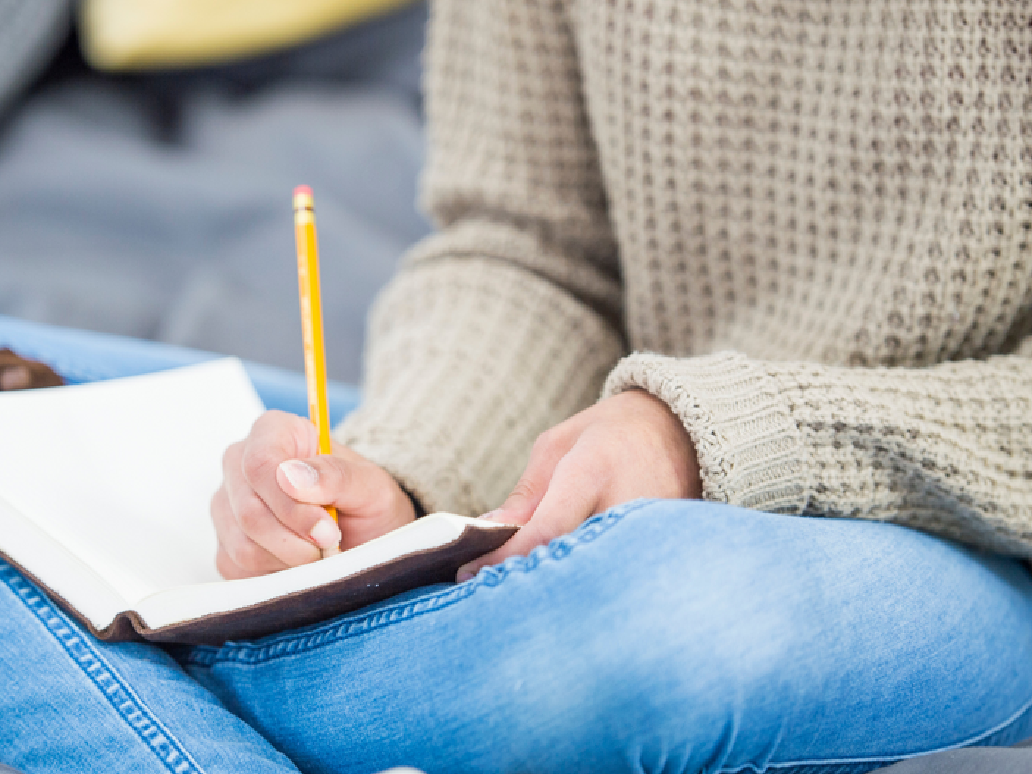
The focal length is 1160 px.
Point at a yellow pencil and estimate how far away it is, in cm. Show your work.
Position in the image: (313, 323)
Edges: (301, 187), (329, 551)
Span in pixels = sqrt((329 - 301)^2 + (551 - 187)^2) = 365 px
Actual span ≈ 17.4 cm
Distance from the camera = focal length * actual span / span in pixels = 1160 * 17.4 / 365 = 55.3 cm
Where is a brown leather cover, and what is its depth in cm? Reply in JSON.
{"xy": [275, 607], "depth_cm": 47.9}
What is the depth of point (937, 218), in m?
0.610
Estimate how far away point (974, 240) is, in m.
0.599
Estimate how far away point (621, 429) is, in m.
0.540
